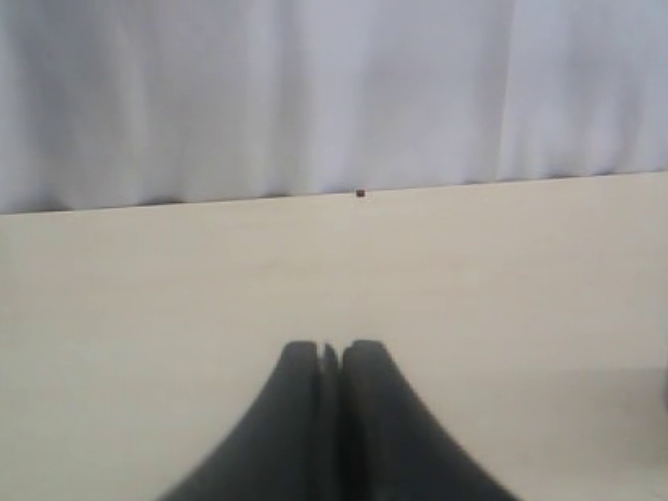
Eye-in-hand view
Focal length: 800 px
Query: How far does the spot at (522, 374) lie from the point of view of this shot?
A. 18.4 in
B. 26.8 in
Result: A
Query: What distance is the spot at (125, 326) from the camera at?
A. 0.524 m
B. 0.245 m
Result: A
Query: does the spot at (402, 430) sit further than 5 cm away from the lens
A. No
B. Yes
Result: B
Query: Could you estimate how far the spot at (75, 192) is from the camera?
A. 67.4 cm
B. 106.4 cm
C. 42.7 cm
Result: A
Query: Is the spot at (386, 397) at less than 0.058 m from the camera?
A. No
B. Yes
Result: A
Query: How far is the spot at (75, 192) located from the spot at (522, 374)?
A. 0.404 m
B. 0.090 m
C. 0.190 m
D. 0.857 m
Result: A
